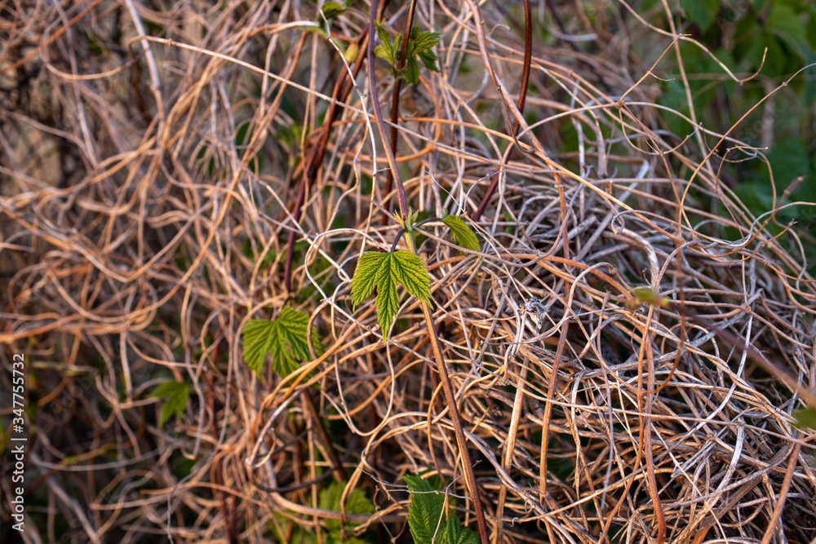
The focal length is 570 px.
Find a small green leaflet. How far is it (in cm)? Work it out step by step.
Location: (388, 280)
Endpoints: (352, 295), (426, 269)
Span in the image = √((426 - 352)² + (295 - 269)²) = 78 px
Actual span ≈ 4.0 cm
Depth = focal length · actual span / span in the image = 570 · 4.0 / 78 = 29.2 cm
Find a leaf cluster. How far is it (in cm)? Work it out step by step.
Location: (280, 342)
Endpoints: (244, 350), (316, 333)
Span in the image = √((316 - 244)² + (350 - 333)²) = 74 px
Actual span ≈ 4.7 cm
Depth = focal length · actual span / span in the image = 570 · 4.7 / 74 = 36.2 cm
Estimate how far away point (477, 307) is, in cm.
36.1
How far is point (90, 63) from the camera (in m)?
0.54
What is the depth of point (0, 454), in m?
0.52
